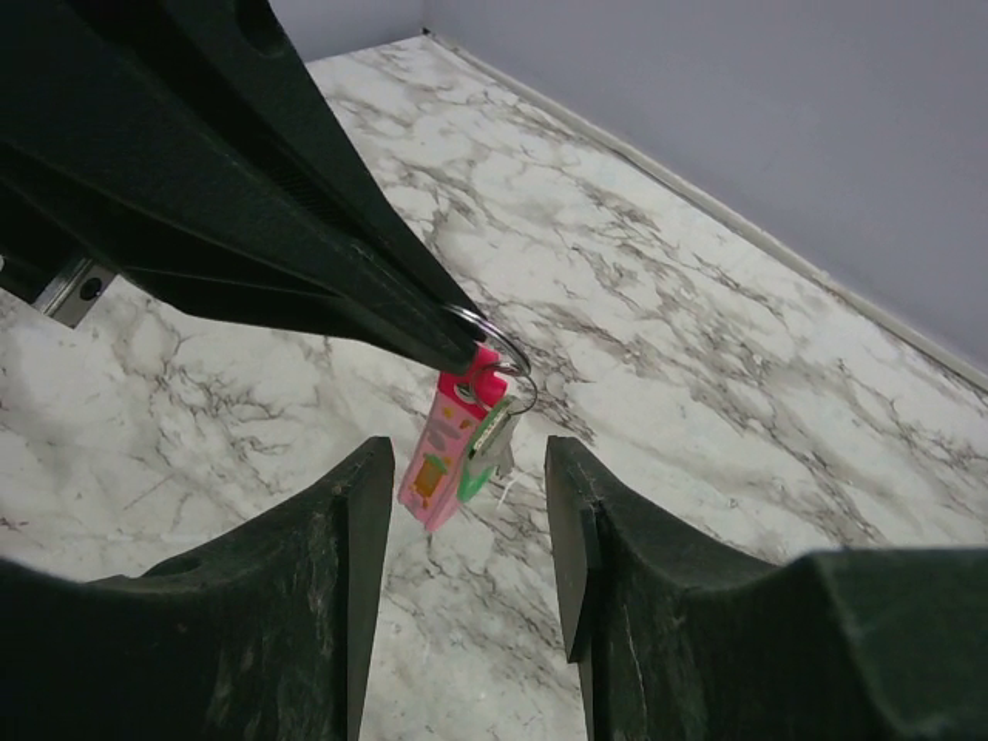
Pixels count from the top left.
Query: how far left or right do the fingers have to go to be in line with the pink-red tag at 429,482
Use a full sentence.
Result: Centering the tool tip on the pink-red tag at 429,482 calls for a sideways translation of 1.4 centimeters left.
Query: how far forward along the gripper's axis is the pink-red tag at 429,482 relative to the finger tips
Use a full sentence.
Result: Projected onto the approach axis, the distance from the fingertips to the pink-red tag at 429,482 comes to 1.5 centimeters.
